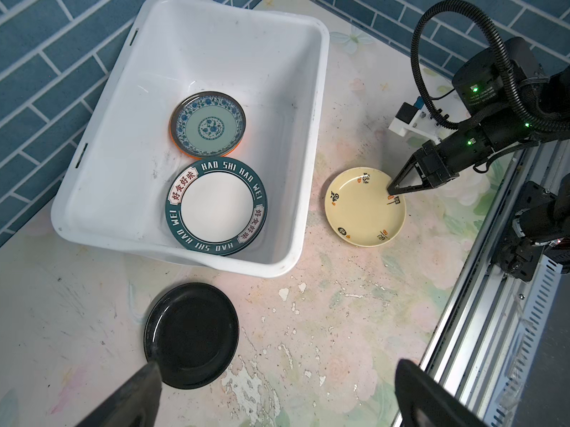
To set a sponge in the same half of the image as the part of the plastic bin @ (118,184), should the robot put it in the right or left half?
left
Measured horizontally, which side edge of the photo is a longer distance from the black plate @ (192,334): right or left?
right
